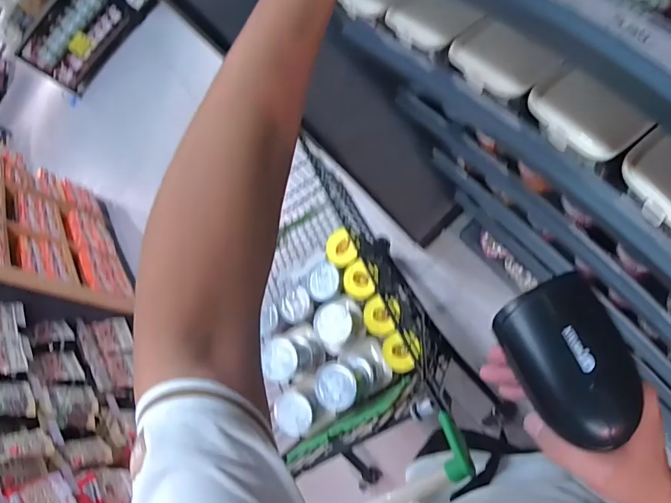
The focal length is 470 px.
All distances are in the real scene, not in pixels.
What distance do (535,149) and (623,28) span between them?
254 millimetres

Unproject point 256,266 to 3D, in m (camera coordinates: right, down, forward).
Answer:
(-0.046, 0.007, 0.268)

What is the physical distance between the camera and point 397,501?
56.0cm

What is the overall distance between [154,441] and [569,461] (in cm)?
22.2

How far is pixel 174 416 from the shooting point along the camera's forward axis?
0.200 m

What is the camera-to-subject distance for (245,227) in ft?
0.827

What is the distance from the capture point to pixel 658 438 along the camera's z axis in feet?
0.715

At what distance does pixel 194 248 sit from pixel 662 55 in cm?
27.9

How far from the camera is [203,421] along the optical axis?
0.200m

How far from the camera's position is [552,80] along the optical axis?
0.414 m

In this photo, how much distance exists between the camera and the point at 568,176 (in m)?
0.444

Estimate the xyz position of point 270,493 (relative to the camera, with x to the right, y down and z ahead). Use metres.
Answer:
(-0.037, 0.112, 0.203)

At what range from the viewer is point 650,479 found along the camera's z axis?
21.5 cm

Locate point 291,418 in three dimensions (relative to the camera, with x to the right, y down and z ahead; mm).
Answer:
(-101, 328, 907)

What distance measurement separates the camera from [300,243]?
1.313 metres
